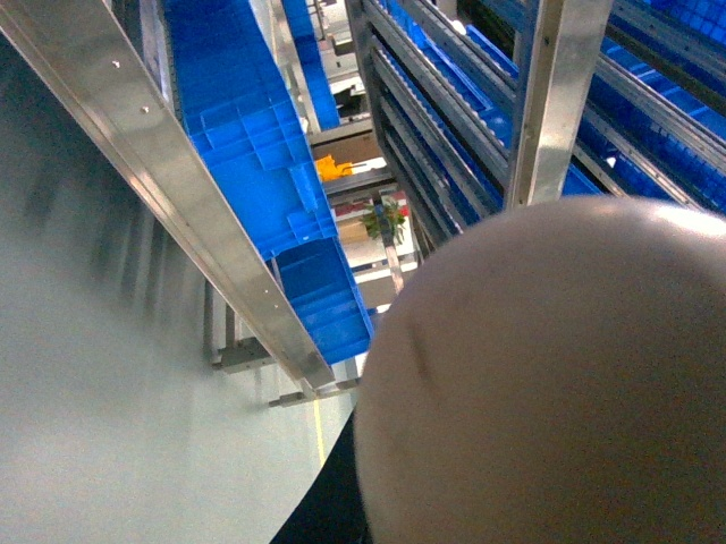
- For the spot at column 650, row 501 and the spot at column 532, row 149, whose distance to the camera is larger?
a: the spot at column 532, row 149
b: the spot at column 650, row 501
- a: the spot at column 532, row 149
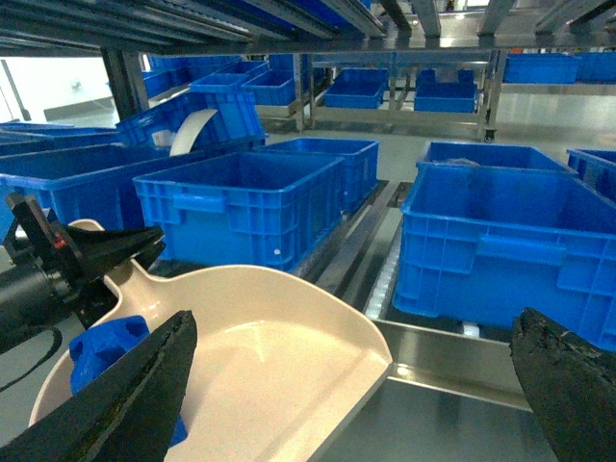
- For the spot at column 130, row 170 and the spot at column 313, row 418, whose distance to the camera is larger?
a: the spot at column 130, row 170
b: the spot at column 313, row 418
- a: the spot at column 130, row 170
